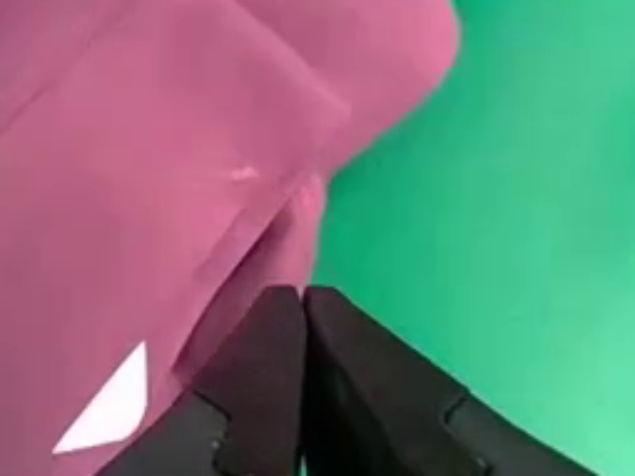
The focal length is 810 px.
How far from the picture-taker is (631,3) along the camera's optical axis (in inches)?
11.00

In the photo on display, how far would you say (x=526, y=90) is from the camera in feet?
0.780

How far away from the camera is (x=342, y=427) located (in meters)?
0.080

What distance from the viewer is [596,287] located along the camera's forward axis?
0.709 ft

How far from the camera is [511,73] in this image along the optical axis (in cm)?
23.9

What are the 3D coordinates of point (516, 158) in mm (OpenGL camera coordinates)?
(52, 22, -224)

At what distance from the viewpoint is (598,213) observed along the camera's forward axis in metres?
0.228

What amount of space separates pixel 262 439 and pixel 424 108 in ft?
0.535

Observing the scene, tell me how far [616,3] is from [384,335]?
0.223m

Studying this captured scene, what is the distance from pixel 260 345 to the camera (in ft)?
0.281

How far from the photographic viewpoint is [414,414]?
0.072 meters

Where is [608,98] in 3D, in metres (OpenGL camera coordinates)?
(0.085, 0.042, -0.252)

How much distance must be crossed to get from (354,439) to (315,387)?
12mm

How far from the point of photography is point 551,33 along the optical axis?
254 mm

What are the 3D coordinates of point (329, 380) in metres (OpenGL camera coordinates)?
(0.001, -0.014, -0.083)
